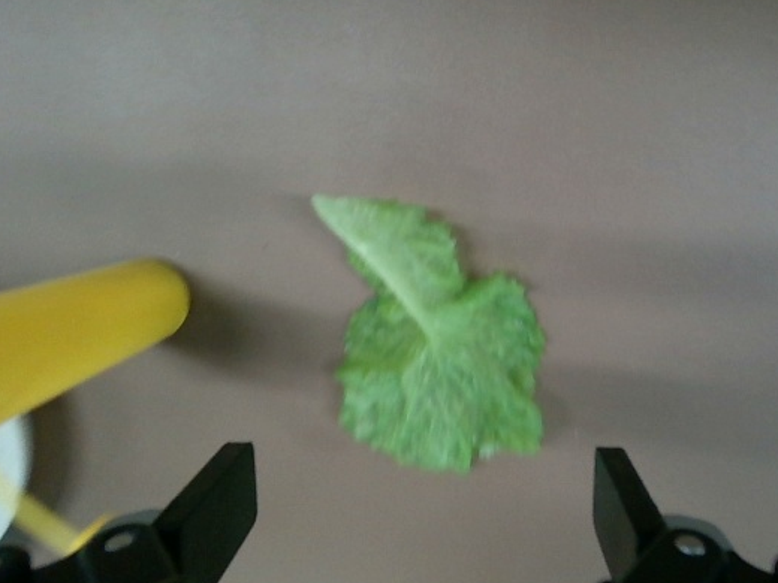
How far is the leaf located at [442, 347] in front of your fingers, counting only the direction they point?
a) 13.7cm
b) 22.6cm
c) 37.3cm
a
